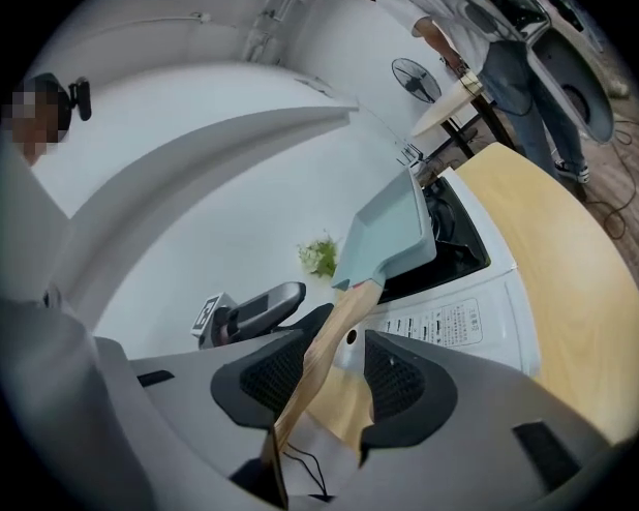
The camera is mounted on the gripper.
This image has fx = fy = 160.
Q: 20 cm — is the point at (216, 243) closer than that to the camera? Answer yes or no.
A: No.
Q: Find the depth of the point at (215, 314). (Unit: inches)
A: 6.7 in.
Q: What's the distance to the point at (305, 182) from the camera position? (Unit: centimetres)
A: 70.8 cm.
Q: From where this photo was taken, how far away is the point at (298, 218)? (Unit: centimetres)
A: 60.1 cm.
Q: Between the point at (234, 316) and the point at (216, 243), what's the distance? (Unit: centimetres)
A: 34.3 cm.
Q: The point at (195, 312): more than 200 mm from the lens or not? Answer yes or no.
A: Yes.
